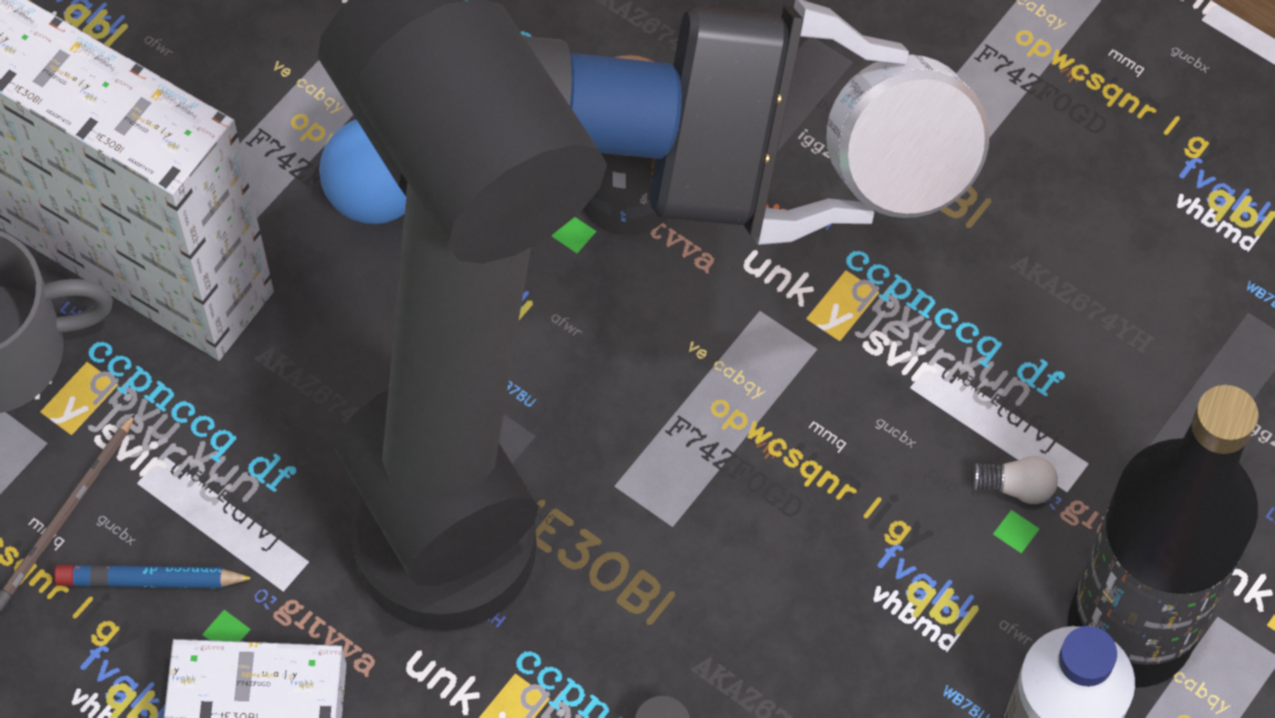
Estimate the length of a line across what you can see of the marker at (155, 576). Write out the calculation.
Real span ≈ 11.5 cm
Opposite edges: (54, 575), (249, 578)
Span in pixels = √((249 - 54)² + (578 - 575)²) = 195 px
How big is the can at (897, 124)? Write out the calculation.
Real span ≈ 8.9 cm
Opposite edges: (856, 74), (958, 197)
Span in pixels = √((958 - 856)² + (197 - 74)²) = 160 px
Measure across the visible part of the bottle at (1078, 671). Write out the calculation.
Real span ≈ 6.1 cm
Opposite edges: (1020, 671), (1132, 671)
Span in pixels = 1132 - 1020 = 112 px
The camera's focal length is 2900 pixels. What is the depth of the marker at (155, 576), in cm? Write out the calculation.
Distance from the camera = focal length · real span / span in pixels = 2900 · 11.5 / 195 = 171.0 cm
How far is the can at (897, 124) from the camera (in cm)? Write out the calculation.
Distance from the camera = focal length · real span / span in pixels = 2900 · 8.9 / 160 = 161.3 cm
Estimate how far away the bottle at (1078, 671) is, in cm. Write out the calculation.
Distance from the camera = focal length · real span / span in pixels = 2900 · 6.1 / 112 = 157.9 cm
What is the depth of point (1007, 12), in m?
1.903
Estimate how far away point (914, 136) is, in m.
1.569
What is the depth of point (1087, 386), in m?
1.784
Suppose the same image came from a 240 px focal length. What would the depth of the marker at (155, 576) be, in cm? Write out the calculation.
Distance from the camera = focal length · real span / span in pixels = 240 · 11.5 / 195 = 14.2 cm
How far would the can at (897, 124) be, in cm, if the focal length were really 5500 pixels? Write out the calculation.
Distance from the camera = focal length · real span / span in pixels = 5500 · 8.9 / 160 = 305.9 cm
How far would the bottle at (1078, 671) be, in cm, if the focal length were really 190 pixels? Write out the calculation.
Distance from the camera = focal length · real span / span in pixels = 190 · 6.1 / 112 = 10.3 cm
